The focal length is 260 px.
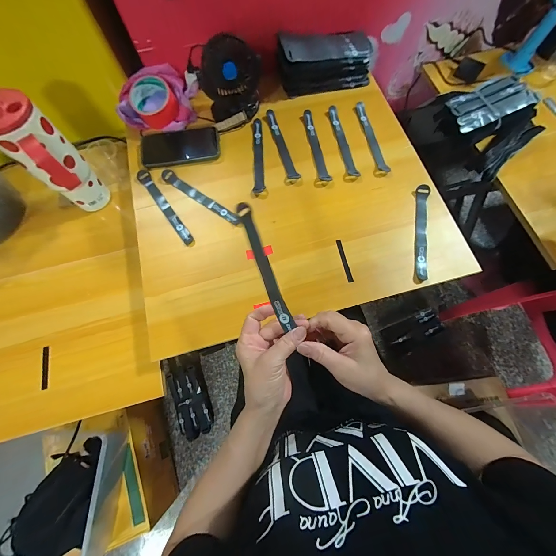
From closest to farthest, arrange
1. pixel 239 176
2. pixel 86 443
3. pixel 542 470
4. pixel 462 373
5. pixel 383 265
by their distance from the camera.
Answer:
pixel 542 470 → pixel 383 265 → pixel 239 176 → pixel 86 443 → pixel 462 373

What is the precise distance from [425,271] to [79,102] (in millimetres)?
852

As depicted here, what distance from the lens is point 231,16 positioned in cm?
57.4

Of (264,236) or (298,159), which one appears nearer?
(264,236)

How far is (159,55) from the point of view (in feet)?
1.886

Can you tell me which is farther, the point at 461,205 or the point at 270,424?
the point at 461,205

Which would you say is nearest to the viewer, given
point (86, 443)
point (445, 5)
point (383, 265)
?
point (383, 265)

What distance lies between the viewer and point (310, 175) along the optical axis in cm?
54.4

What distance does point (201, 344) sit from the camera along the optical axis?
0.465 meters

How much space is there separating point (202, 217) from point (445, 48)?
0.786m

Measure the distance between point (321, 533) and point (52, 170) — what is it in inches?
23.19

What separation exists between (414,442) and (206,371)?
0.805 m

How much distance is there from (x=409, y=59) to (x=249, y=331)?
85.4 centimetres

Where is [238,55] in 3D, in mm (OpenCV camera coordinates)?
(-78, -434, 513)

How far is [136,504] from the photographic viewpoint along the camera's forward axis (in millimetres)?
663

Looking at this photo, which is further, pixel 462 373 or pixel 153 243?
pixel 462 373

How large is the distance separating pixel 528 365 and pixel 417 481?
109.9 centimetres

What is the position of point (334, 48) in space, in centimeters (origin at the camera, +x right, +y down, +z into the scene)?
(12.5, -50.4, 57.7)

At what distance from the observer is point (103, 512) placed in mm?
645

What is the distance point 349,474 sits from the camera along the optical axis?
26.3cm

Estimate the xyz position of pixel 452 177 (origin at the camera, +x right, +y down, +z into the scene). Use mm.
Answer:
(777, -450, 1170)

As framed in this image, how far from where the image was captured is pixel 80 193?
1.765ft

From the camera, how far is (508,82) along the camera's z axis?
617 mm
